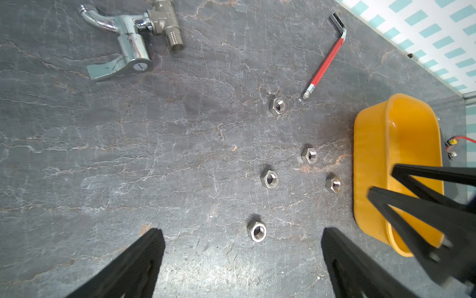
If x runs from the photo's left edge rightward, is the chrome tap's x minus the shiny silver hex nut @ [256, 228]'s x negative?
Yes
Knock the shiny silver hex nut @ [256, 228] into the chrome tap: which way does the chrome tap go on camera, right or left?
Left
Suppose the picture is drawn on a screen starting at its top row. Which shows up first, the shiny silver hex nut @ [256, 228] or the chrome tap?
The chrome tap
